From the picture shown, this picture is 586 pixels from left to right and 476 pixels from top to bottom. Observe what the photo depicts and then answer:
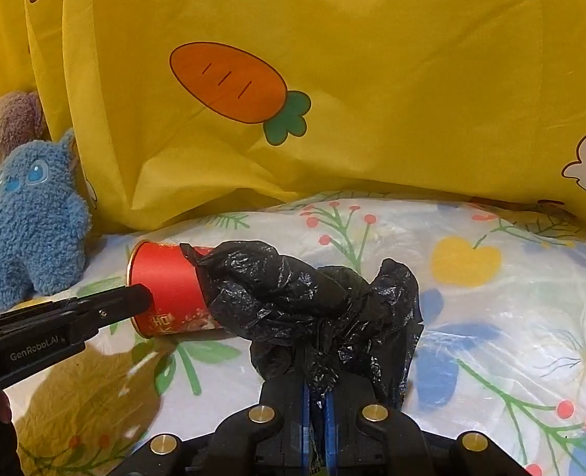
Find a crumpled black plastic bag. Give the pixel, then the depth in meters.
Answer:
(317, 309), 0.112 meters

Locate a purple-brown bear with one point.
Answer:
[6,127]

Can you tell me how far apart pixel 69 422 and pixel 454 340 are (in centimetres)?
27.9

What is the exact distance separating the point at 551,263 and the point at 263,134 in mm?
314

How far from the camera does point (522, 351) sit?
158 mm

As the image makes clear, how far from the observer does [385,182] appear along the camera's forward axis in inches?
12.00

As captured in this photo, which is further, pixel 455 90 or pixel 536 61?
pixel 455 90

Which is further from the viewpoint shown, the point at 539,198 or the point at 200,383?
the point at 539,198

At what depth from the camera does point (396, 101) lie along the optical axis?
0.242m

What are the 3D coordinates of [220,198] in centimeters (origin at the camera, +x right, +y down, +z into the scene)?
(-8.1, -4.5, 35.1)

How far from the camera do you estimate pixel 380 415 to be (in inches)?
2.81

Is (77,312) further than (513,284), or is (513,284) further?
(513,284)

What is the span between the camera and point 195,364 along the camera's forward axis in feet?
0.655

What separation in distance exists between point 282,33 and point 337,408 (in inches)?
12.31

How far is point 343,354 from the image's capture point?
11.3cm

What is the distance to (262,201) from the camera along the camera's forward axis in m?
0.362

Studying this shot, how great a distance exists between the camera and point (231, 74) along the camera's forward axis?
1.013 ft

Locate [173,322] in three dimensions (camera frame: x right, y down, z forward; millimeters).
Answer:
(-81, 55, 200)

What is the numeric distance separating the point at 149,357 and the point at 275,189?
226mm
